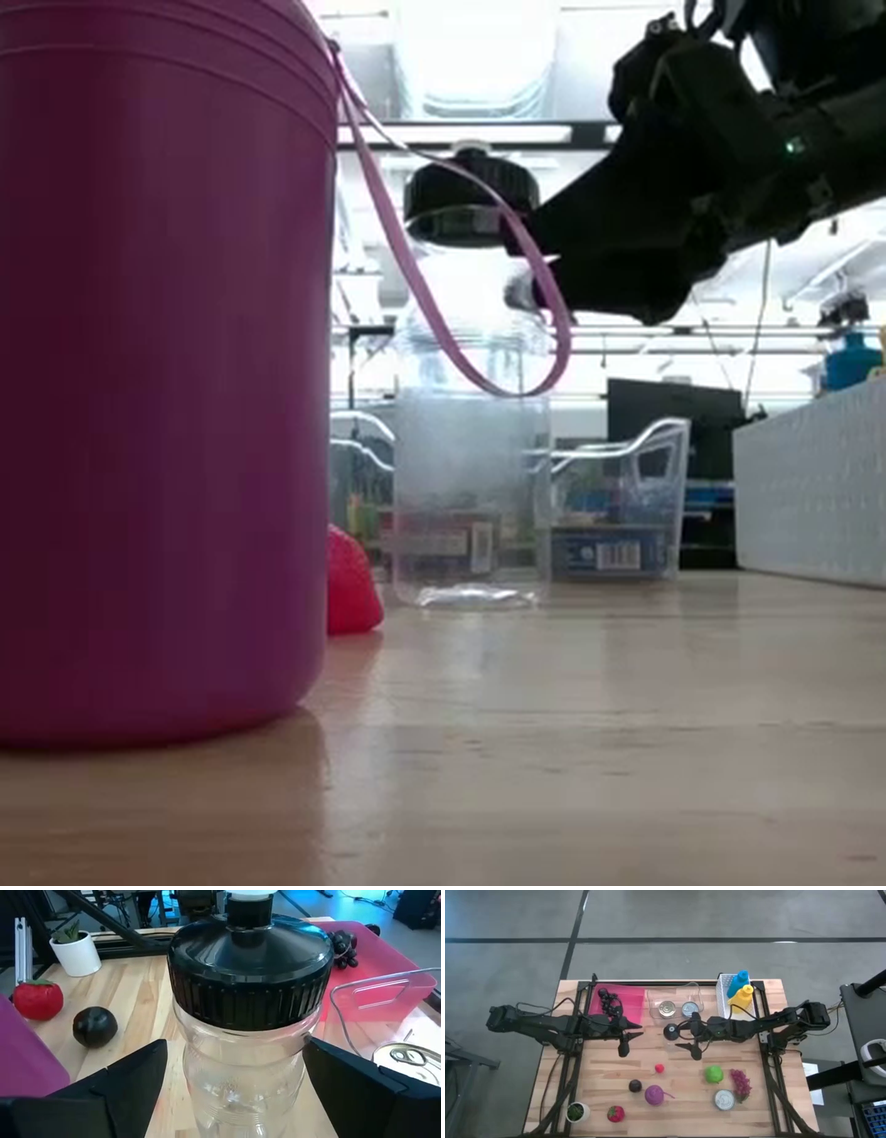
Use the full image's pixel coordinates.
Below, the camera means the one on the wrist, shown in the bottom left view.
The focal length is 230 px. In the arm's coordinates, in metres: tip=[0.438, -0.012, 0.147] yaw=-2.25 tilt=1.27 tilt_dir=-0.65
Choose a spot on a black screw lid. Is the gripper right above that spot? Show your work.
Black screw lid: pixel (249, 959)
Going straight down, the gripper lands at: (241, 1050)
Offset right in the image: about 0.003 m
Offset up in the image: about -0.002 m
Image right, in the arm's axes = (cos(yaw), sin(yaw)) = (cos(-2.25), sin(-2.25)) = (-0.628, -0.778)
Image up, in the arm's axes = (-sin(yaw), cos(yaw)) = (0.778, -0.628)
Move = offset right * image right + offset up * image up = 0.003 * (-0.628, -0.778) + (-0.002) * (0.778, -0.628) = (-0.003, -0.001) m
Target = tip + move = (0.438, -0.012) + (-0.003, -0.001) = (0.435, -0.013) m
Distance to move = sqrt((-0.003)^2 + (-0.001)^2) = 0.003 m
Lined up (within 0.02 m)? 0.003 < 0.02, so yes
